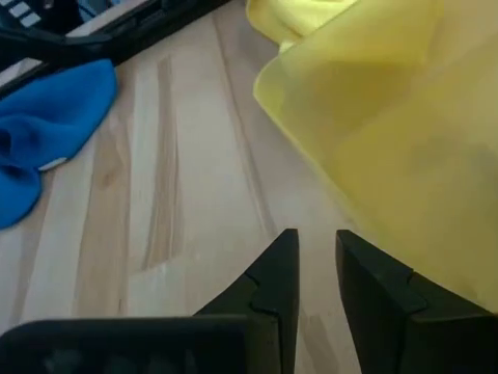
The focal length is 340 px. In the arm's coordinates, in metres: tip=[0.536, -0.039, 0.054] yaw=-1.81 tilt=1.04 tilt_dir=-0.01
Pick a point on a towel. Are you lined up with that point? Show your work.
Towel: pixel (30, 133)
Where the gripper would land if it went straight down: (365, 299)
Offset right in the image: about -0.299 m
Offset up in the image: about 0.188 m
Image right, in the arm's axes = (cos(yaw), sin(yaw)) = (cos(-1.81), sin(-1.81)) = (-0.237, -0.972)
Image up, in the arm's axes = (-sin(yaw), cos(yaw)) = (0.972, -0.237)
Move = offset right * image right + offset up * image up = -0.299 * (-0.237, -0.972) + 0.188 * (0.972, -0.237) = (0.254, 0.246) m
Target = tip + move = (0.536, -0.039) + (0.254, 0.246) = (0.790, 0.207) m
Length of the move = sqrt(0.254^2 + 0.246^2) = 0.354 m
Lined up (within 0.02 m)? 0.354 >= 0.02, so no
